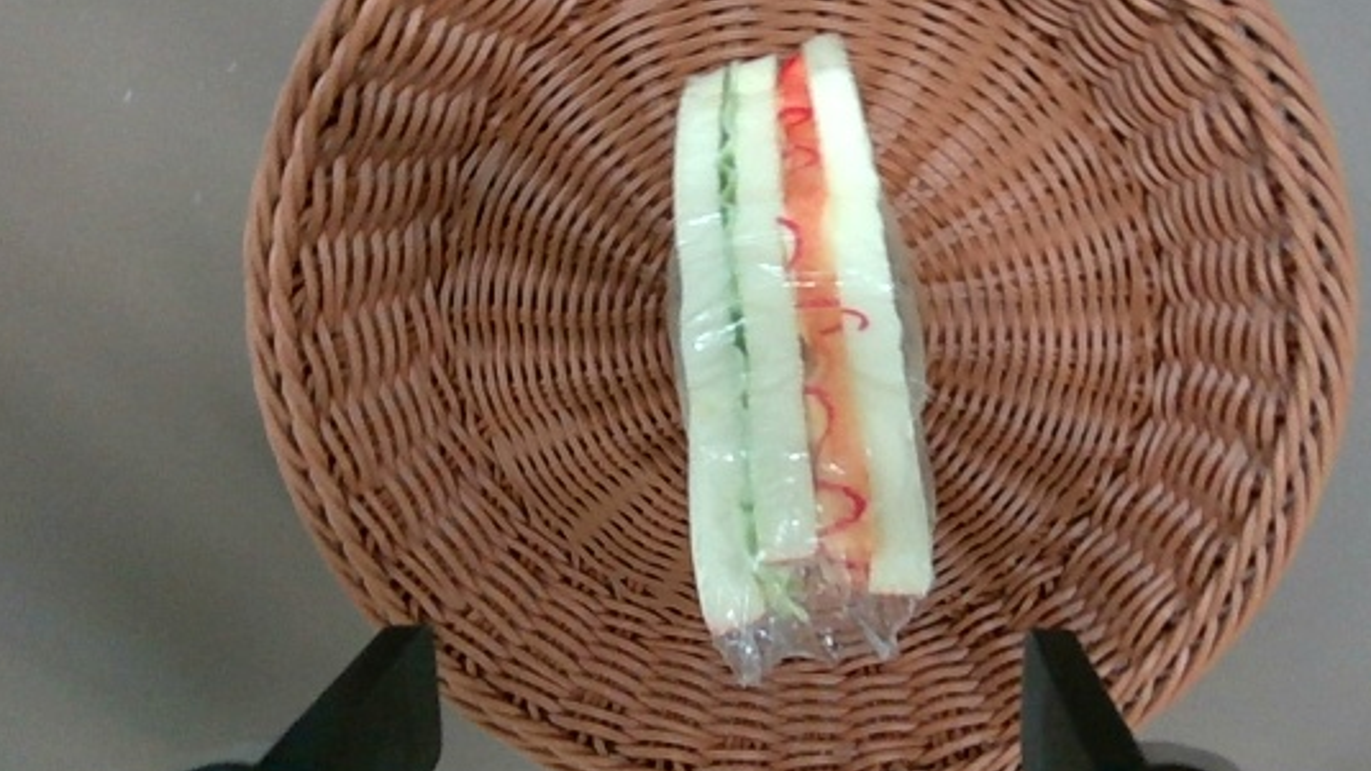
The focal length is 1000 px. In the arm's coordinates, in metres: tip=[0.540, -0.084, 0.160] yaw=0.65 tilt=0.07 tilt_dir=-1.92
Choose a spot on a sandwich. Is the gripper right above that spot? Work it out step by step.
Sandwich: pixel (800, 372)
Spot straight below the gripper: (757, 563)
Error right in the picture: about 0.008 m
Error up in the picture: about 0.032 m
Picture right, in the arm's axes = (cos(yaw), sin(yaw)) = (cos(0.65), sin(0.65)) = (0.796, 0.605)
Picture up, in the arm's axes = (-sin(yaw), cos(yaw)) = (-0.605, 0.796)
Move = error right * picture right + error up * picture up = 0.008 * (0.796, 0.605) + 0.032 * (-0.605, 0.796) = (-0.013, 0.030) m
Target = tip + move = (0.540, -0.084) + (-0.013, 0.030) = (0.527, -0.054) m
Distance to move = sqrt((-0.013)^2 + 0.030^2) = 0.033 m
Lined up (within 0.02 m)? 0.033 >= 0.02, so no
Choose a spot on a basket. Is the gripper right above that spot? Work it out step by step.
Basket: pixel (500, 3)
Spot straight below the gripper: (757, 563)
Error right in the picture: about -0.076 m
Error up in the picture: about 0.117 m
Picture right, in the arm's axes = (cos(yaw), sin(yaw)) = (cos(0.65), sin(0.65)) = (0.796, 0.605)
Picture up, in the arm's axes = (-sin(yaw), cos(yaw)) = (-0.605, 0.796)
Move = error right * picture right + error up * picture up = -0.076 * (0.796, 0.605) + 0.117 * (-0.605, 0.796) = (-0.131, 0.047) m
Target = tip + move = (0.540, -0.084) + (-0.131, 0.047) = (0.409, -0.037) m
Distance to move = sqrt((-0.131)^2 + 0.047^2) = 0.139 m
Lined up (within 0.02 m)? 0.139 >= 0.02, so no
